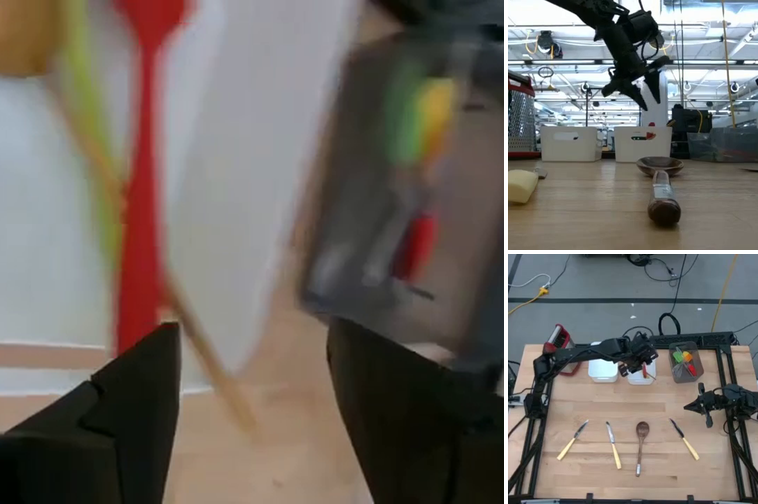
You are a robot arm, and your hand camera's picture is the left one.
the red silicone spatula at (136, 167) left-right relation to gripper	Left.
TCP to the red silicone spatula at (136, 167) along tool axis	0.069 meters.
